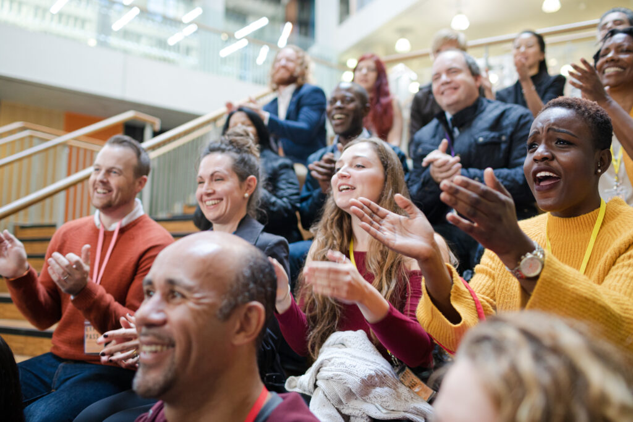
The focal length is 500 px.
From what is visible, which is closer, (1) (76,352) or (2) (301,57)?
(1) (76,352)

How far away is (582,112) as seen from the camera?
1574 mm

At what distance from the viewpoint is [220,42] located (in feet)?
33.0

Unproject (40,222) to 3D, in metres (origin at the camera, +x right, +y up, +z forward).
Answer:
(-3.75, -0.16, 6.73)

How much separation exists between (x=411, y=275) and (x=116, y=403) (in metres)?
1.22

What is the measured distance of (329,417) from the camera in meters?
1.64

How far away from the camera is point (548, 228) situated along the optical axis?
168 cm

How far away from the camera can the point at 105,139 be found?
10.6 m

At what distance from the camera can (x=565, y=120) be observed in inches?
61.7

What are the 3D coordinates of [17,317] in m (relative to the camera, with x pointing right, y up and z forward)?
(-2.34, -0.83, 3.89)

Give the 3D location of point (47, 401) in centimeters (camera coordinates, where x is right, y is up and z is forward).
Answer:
(-106, -75, 196)

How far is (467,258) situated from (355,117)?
4.01 ft

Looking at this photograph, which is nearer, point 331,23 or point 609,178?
point 609,178

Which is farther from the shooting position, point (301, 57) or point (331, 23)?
point (331, 23)

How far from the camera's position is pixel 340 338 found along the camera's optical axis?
70.6 inches

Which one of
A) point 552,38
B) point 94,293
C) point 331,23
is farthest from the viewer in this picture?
point 331,23

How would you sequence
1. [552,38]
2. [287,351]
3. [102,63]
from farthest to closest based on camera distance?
1. [102,63]
2. [552,38]
3. [287,351]

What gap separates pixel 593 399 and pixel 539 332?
0.33 ft

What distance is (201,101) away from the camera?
380 inches

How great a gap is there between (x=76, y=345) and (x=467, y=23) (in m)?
8.14

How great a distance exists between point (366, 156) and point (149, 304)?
1.28m

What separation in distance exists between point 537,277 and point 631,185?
152cm

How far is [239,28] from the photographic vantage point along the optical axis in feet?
48.6
